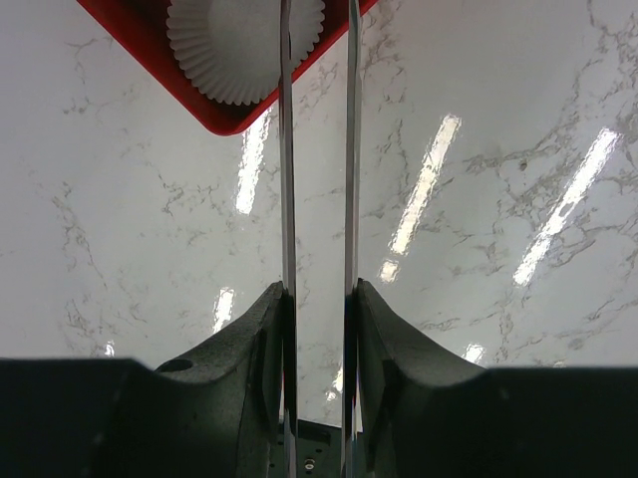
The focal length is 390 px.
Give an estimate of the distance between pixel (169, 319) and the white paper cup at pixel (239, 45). 0.222 m
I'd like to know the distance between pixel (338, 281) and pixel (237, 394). 0.243 m
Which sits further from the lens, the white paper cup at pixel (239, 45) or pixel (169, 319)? pixel (169, 319)
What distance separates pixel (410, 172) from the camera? 0.259 m
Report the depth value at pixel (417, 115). 0.241 m
